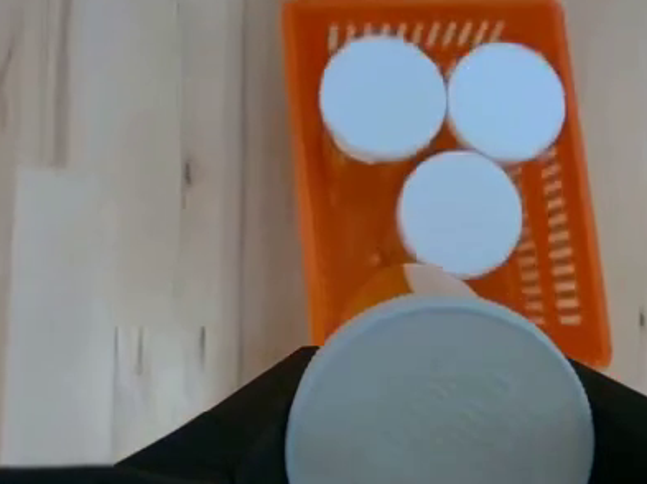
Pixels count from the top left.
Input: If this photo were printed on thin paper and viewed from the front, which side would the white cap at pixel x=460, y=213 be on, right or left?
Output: right
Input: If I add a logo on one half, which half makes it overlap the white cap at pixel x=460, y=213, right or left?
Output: right
